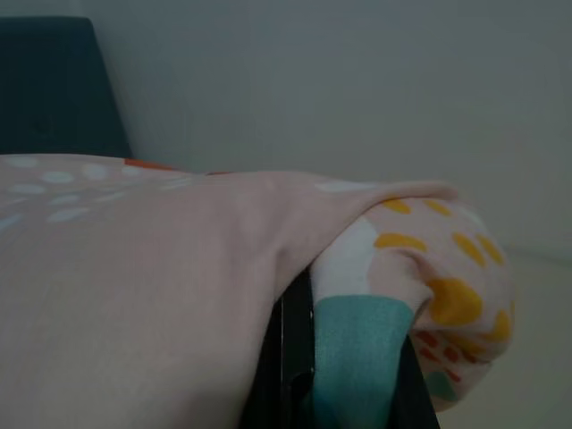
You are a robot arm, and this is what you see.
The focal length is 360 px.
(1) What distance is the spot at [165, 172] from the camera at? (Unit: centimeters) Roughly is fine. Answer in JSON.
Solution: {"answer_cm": 16}
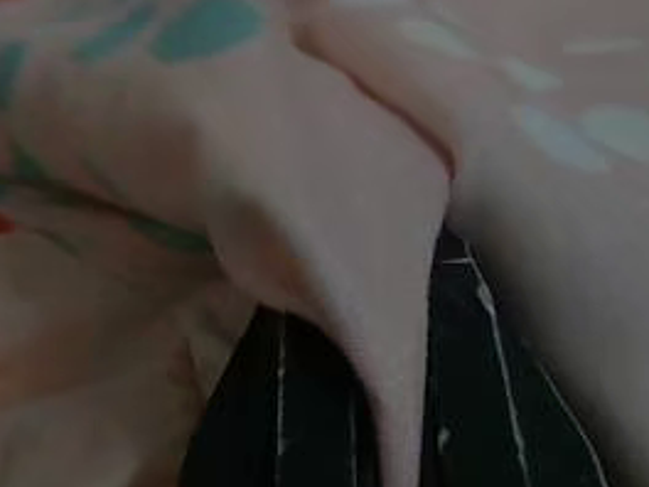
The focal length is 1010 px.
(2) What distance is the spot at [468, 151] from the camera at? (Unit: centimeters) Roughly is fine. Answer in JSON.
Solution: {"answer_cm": 10}
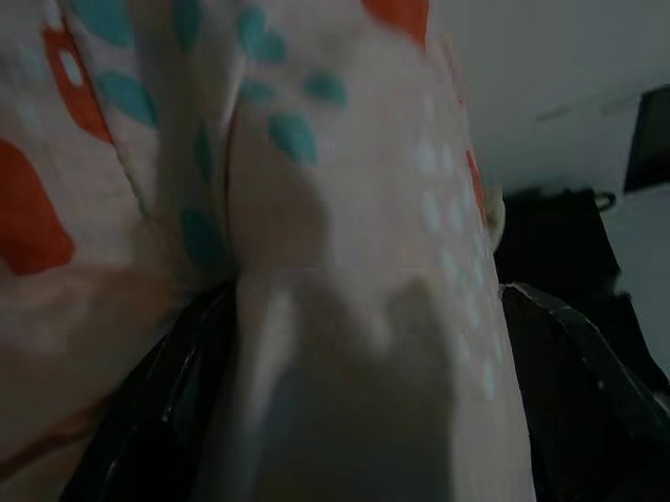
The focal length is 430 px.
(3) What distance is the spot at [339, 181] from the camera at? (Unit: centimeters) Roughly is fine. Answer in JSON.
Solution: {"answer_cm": 9}
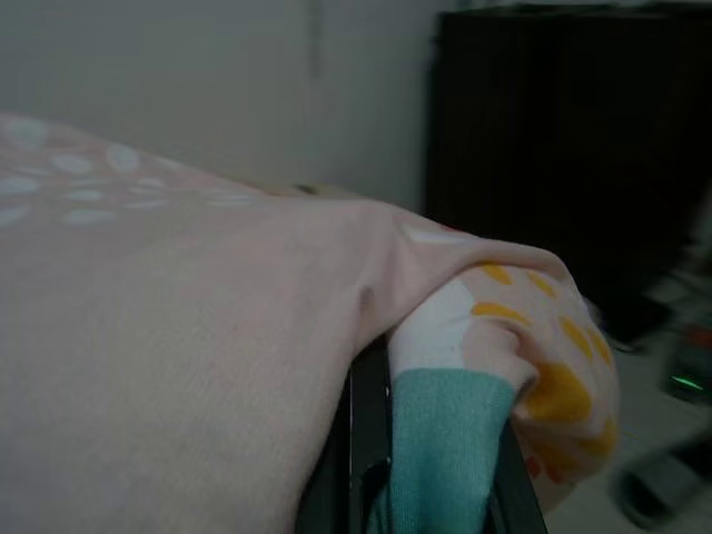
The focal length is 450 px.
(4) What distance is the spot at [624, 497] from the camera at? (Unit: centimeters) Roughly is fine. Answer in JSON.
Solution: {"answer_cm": 89}
